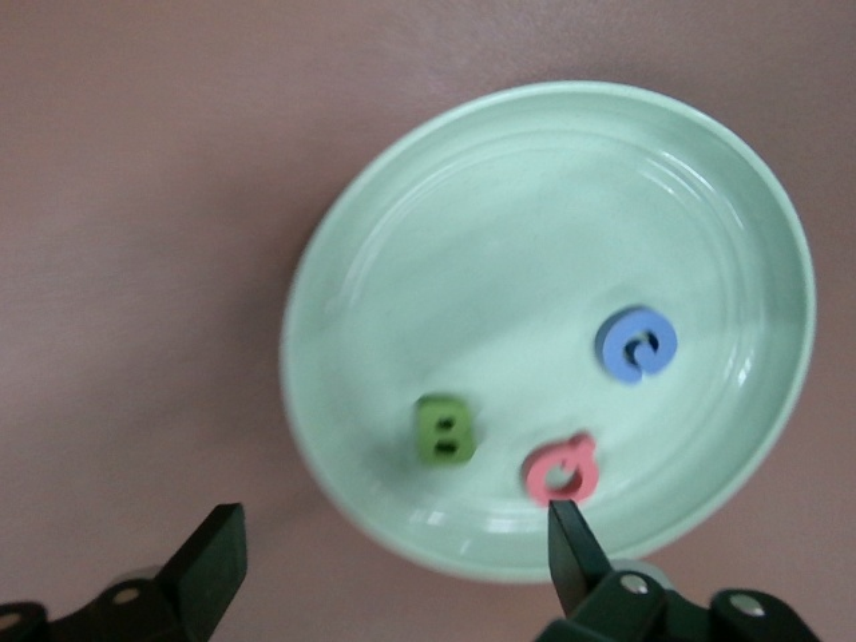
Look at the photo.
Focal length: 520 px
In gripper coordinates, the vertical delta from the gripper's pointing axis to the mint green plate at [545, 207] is 0.099 meters up.
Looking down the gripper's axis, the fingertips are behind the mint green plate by 0.042 meters.
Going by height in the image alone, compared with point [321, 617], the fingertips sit higher.
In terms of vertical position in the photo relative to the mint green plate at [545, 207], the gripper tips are further down.
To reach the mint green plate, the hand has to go right.
